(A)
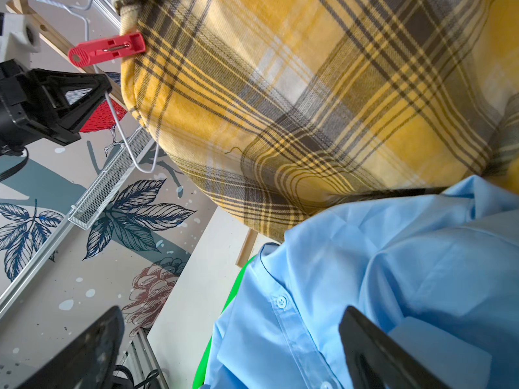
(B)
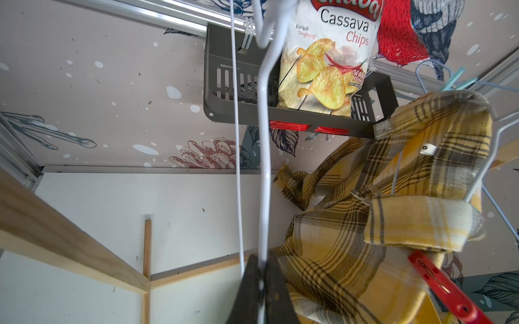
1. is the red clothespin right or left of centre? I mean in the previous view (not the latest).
left
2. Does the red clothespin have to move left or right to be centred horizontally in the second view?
left
